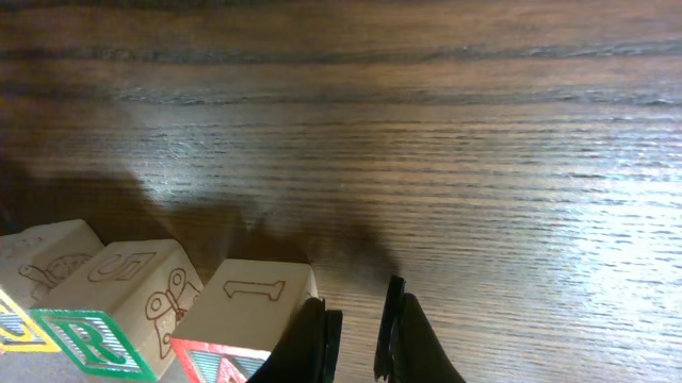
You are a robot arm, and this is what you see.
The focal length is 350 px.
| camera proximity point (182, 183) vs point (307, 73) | point (307, 73) |
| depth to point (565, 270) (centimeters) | 9 |
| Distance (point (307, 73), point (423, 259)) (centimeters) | 6 |
